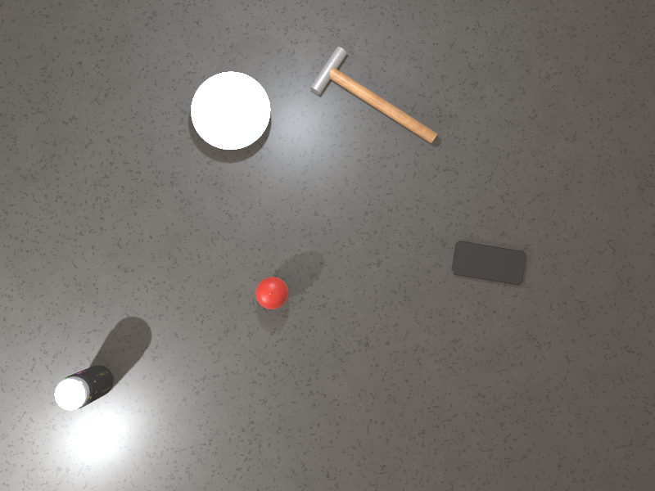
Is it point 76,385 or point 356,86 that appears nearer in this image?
point 76,385

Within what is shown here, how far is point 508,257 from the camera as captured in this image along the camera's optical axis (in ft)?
3.565

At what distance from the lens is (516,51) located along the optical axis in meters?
1.120

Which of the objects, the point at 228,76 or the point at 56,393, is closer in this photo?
the point at 56,393

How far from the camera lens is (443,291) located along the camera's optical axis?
109.0 cm

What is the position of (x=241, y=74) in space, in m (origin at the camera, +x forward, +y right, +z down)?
(1.070, -0.185, -0.371)

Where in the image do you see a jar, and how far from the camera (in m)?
[83,387], 0.955 m

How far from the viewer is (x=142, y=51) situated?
111.6 cm

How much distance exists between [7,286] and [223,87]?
64.5cm

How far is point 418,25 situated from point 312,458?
3.247 ft

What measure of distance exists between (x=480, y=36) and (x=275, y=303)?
29.66 inches

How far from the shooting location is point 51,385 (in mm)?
1075

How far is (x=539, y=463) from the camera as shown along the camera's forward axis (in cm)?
107.1

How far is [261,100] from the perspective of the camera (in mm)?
1088

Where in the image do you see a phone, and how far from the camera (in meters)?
[489, 263], 1.086 meters

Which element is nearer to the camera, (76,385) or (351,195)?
(76,385)

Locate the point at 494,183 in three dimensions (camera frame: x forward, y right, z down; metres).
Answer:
(1.104, 0.371, -0.138)

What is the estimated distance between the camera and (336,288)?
1.089 metres

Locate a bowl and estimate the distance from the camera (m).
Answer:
(230,110), 1.105 m

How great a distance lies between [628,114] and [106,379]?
128.0cm

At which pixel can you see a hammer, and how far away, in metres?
(367, 95), 1.088 metres
